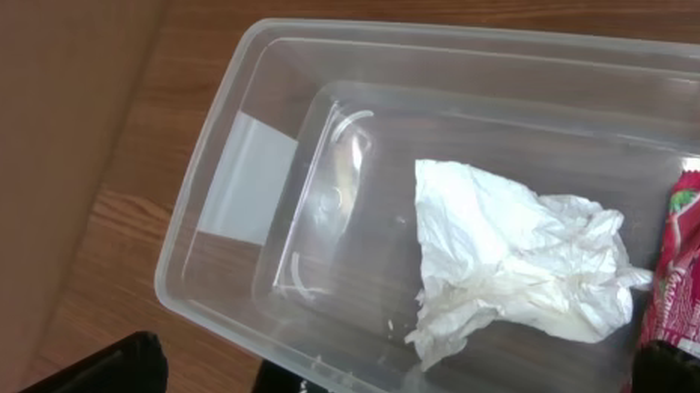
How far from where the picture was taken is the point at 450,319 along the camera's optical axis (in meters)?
0.27

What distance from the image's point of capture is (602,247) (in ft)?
0.81

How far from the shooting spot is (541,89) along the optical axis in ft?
0.89

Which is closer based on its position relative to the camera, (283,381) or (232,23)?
(283,381)

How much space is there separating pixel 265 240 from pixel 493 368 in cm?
18.1

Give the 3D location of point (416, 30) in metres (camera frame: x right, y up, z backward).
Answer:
(0.036, 0.088, -0.257)

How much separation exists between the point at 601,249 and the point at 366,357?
6.49 inches

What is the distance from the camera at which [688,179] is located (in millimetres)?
249

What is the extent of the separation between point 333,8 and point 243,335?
0.962 feet

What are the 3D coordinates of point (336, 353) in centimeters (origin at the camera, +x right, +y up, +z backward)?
(-0.8, -10.1, -32.0)

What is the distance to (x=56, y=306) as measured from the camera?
521 millimetres

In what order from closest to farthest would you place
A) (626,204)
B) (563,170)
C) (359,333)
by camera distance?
(626,204) < (563,170) < (359,333)

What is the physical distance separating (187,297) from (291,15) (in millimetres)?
276

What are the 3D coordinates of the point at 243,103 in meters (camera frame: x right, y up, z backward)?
(-0.068, 0.061, -0.325)

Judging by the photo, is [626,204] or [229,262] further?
[229,262]

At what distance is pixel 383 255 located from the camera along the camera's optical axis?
0.35 meters

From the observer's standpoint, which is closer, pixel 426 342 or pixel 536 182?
pixel 426 342

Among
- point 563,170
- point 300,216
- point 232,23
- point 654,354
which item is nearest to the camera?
point 654,354

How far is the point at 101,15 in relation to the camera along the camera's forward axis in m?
0.51

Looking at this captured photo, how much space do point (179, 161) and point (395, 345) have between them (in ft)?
0.92

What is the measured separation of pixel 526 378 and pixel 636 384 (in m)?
0.21

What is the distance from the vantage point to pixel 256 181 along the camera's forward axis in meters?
0.35

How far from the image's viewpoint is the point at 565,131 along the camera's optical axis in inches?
11.73
